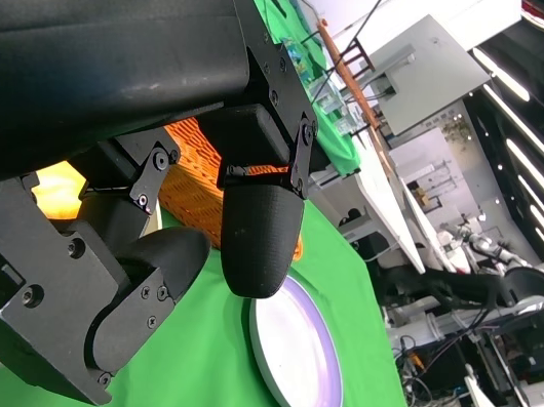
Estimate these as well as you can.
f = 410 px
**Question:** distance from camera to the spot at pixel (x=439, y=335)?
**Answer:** 8.6ft

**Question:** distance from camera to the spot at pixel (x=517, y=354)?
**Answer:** 10.3ft

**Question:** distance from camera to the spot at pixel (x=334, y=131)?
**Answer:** 3.7ft

